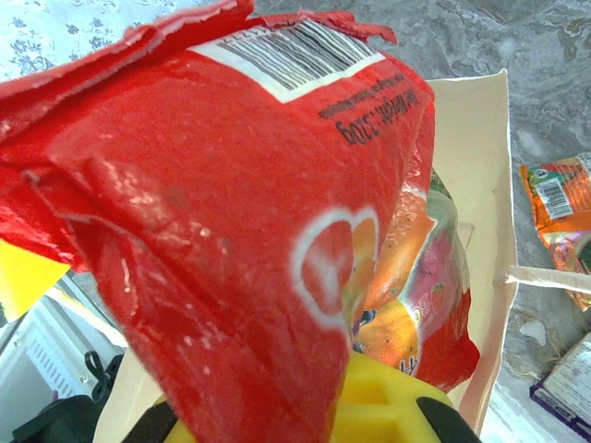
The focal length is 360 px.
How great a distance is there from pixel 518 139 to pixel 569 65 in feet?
0.29

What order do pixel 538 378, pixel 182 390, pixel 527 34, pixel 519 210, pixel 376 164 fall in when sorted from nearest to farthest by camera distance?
pixel 182 390 < pixel 376 164 < pixel 538 378 < pixel 519 210 < pixel 527 34

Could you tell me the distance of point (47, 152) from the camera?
4.9 cm

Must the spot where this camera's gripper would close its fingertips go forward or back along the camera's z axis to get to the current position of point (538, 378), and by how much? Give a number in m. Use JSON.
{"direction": "forward", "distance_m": 0.216}

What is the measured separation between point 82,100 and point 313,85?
4.2 centimetres

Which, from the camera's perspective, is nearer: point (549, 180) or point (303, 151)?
point (303, 151)

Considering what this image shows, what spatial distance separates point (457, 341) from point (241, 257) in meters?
0.11

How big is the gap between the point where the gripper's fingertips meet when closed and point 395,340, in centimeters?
2.8

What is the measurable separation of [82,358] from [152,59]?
562 millimetres

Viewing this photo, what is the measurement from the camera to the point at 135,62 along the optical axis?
0.06 metres

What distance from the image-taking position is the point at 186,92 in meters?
0.06

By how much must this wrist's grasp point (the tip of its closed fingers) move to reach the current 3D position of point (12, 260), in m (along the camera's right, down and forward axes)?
(-0.099, -0.022, 0.030)

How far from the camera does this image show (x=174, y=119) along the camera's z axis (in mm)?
57

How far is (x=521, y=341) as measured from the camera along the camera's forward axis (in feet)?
1.05

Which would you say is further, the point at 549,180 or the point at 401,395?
the point at 549,180

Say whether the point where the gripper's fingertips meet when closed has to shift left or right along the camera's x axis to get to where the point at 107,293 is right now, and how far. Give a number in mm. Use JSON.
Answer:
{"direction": "left", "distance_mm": 27}

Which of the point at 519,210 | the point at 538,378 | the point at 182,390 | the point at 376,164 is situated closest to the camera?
the point at 182,390

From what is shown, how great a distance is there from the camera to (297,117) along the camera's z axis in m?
0.07

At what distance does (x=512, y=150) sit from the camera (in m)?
0.36

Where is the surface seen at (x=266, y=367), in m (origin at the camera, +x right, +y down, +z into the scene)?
(-0.004, 0.021, 0.051)

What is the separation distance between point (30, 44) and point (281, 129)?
19.69 inches

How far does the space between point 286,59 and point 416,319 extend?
0.256 feet

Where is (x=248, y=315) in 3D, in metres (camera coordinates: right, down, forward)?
(-0.007, 0.013, 0.050)

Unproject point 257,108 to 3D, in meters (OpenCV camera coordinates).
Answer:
(-0.007, -0.020, 0.064)

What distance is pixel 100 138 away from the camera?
0.169ft

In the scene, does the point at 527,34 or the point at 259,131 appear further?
the point at 527,34

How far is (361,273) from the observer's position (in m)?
0.07
